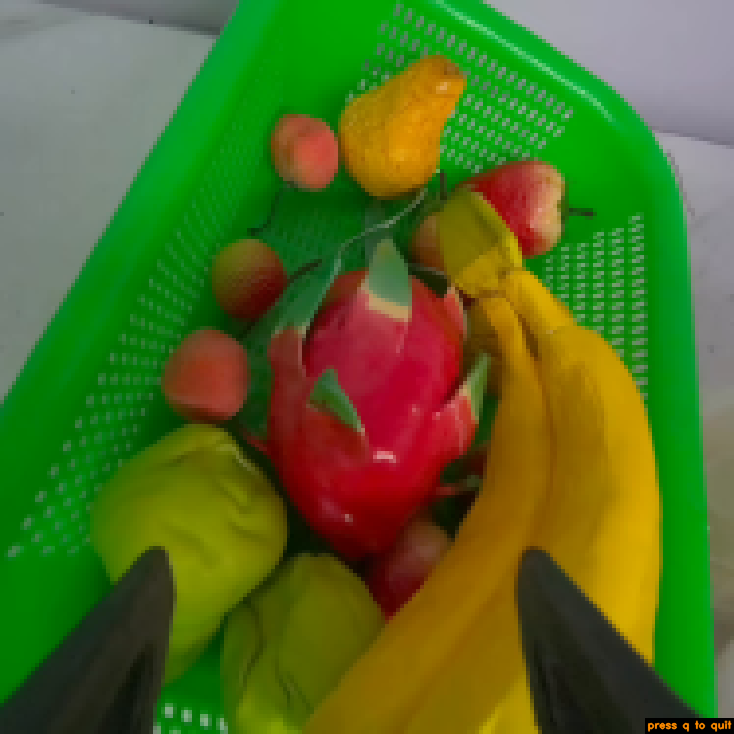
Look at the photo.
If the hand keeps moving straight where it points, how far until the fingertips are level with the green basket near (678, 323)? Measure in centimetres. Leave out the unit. 16.0
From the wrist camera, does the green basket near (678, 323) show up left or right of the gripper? right
